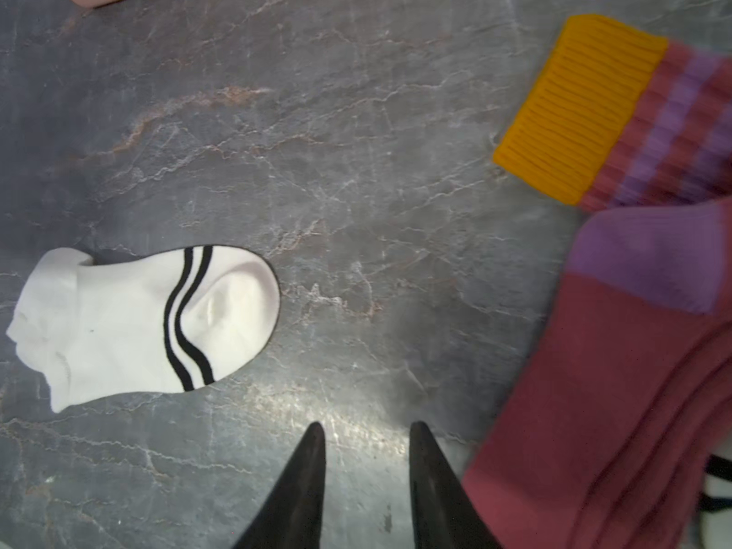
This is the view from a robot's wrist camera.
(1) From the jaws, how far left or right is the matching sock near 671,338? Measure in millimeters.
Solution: Right by 116mm
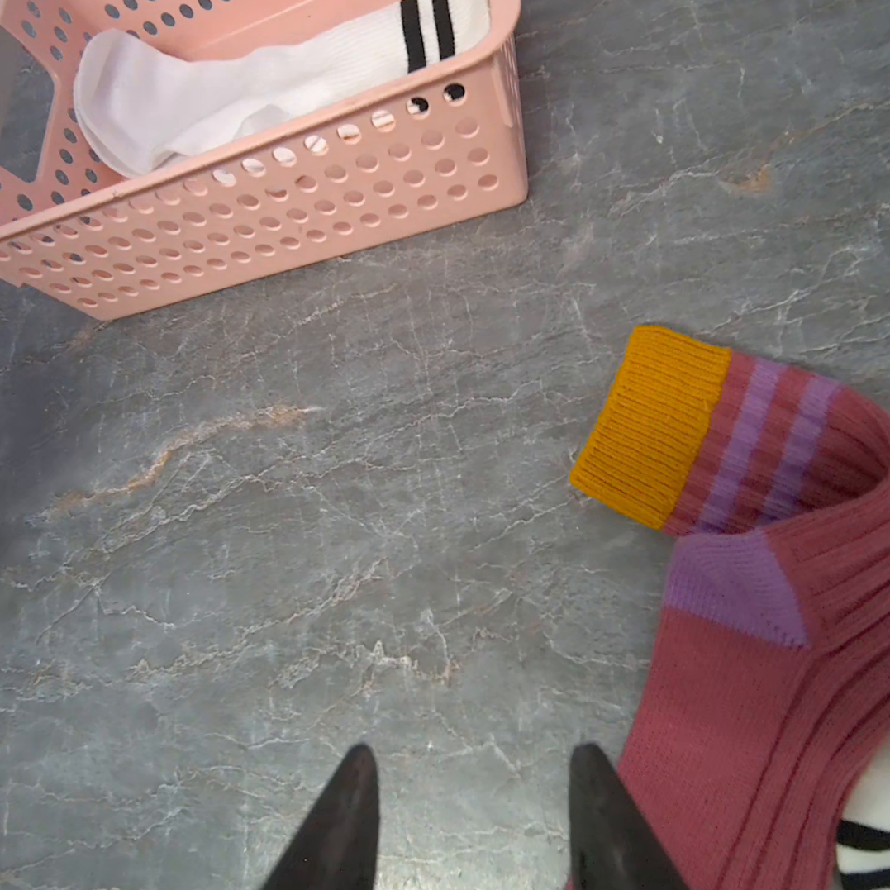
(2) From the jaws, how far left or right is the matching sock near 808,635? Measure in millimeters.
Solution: Right by 109mm
